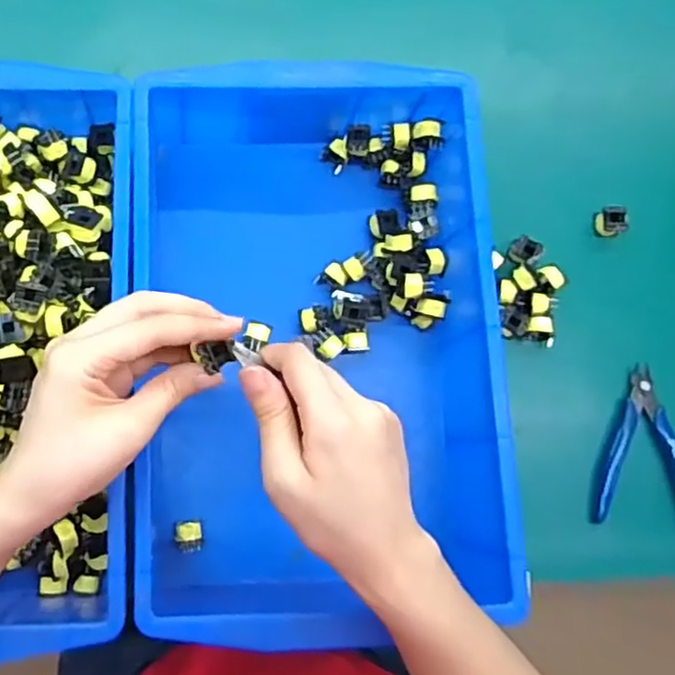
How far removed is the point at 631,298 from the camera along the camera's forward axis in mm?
561

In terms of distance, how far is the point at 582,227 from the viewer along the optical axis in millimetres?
566

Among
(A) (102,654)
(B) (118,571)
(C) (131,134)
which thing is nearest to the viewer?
(B) (118,571)

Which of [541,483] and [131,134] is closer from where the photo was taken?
[131,134]

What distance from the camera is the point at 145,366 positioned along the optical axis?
34.2 centimetres

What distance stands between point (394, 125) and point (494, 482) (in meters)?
0.262

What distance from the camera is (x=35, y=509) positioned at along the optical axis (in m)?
0.292

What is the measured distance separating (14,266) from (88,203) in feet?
0.238

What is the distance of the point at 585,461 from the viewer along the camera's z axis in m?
0.542

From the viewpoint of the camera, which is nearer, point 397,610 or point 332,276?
point 397,610

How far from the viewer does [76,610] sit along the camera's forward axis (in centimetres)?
42.0

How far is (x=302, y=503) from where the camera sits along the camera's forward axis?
32.1cm

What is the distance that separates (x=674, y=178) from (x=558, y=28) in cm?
17.5

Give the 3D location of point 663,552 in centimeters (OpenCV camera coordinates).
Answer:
(23.4, 15.9, 55.0)

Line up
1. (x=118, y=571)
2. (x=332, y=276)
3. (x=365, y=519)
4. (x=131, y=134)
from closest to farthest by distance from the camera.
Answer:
1. (x=365, y=519)
2. (x=118, y=571)
3. (x=131, y=134)
4. (x=332, y=276)

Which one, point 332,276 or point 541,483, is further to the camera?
point 541,483

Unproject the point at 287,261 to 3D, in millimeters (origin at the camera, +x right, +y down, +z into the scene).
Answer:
(-43, -60, 512)

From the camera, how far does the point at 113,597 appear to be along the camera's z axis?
372 millimetres

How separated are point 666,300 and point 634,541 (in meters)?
0.184

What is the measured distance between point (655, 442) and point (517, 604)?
19.1cm

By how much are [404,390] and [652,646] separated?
1.637 metres

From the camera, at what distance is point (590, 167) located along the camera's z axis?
564mm

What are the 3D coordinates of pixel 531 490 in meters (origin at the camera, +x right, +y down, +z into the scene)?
(0.147, 0.121, 0.569)
